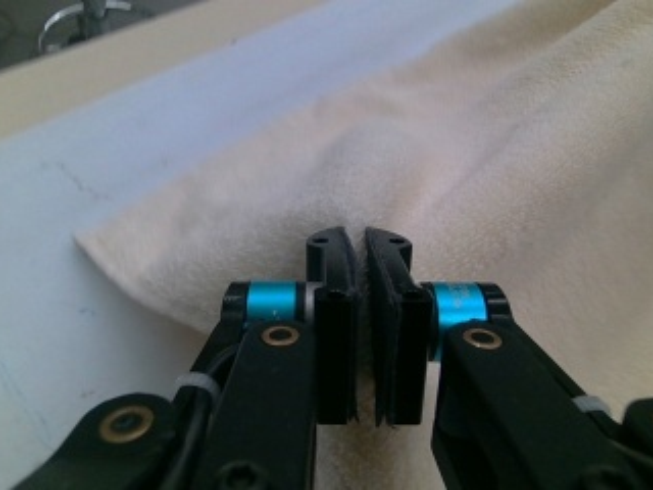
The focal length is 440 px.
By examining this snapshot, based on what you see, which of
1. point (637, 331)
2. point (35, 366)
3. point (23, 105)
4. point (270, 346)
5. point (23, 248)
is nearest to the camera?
point (270, 346)

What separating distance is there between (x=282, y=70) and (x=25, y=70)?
0.517 feet

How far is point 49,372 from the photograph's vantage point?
0.166 metres

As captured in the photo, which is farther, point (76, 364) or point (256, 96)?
point (256, 96)

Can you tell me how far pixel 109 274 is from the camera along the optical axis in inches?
7.43

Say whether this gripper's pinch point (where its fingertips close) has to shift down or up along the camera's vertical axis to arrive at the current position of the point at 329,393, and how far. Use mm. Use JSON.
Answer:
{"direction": "down", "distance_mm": 21}

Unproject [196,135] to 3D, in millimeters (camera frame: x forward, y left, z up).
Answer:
(246, 73, 61)

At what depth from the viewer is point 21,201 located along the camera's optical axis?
0.675ft

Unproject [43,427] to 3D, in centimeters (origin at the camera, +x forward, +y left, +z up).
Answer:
(15.5, 10.2, -6.6)

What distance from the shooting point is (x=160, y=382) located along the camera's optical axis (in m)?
0.170

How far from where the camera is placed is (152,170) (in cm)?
22.8

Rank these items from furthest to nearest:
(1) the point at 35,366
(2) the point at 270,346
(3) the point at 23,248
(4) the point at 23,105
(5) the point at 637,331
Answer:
(4) the point at 23,105 > (5) the point at 637,331 > (3) the point at 23,248 > (1) the point at 35,366 > (2) the point at 270,346

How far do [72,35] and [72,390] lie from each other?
1.280 meters

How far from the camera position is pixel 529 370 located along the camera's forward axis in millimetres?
65

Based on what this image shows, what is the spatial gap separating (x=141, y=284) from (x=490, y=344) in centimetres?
15.4

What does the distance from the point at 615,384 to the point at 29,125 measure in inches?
12.43

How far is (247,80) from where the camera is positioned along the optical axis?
27.9 cm

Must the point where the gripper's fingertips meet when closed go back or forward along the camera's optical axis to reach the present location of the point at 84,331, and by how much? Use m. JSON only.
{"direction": "forward", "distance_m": 0.062}

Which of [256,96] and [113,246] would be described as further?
[256,96]

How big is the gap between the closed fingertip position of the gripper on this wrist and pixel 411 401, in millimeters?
38

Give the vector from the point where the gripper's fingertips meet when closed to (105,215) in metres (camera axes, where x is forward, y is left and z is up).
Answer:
(0.095, 0.112, 0.022)

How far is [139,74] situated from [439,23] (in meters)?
0.234

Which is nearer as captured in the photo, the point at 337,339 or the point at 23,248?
the point at 337,339

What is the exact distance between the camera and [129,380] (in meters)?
0.169

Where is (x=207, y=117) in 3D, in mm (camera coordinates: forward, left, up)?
(255, 70, 74)

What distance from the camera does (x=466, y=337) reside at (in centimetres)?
7.3
